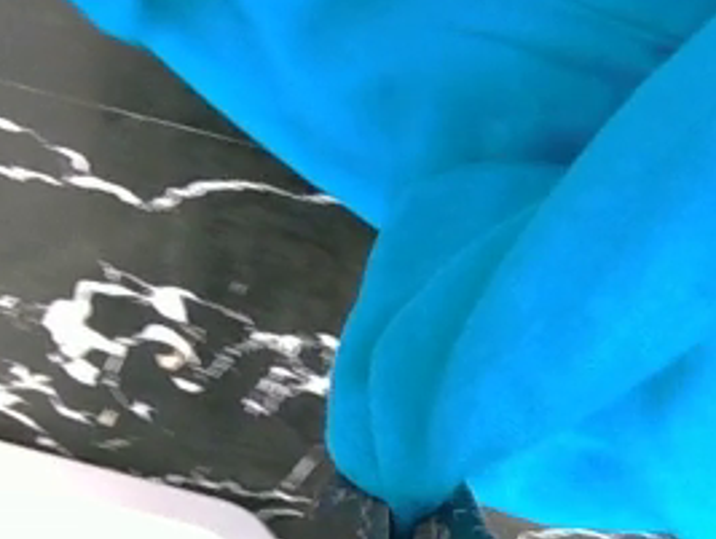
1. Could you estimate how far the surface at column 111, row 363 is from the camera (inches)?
11.9
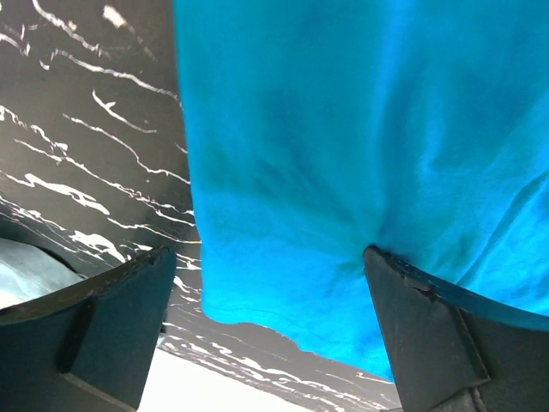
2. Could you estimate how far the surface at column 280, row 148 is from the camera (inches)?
4.8
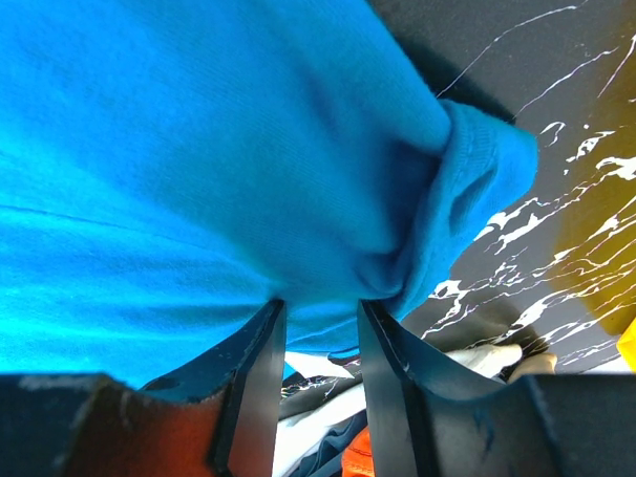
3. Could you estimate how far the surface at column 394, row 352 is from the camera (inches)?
3.5
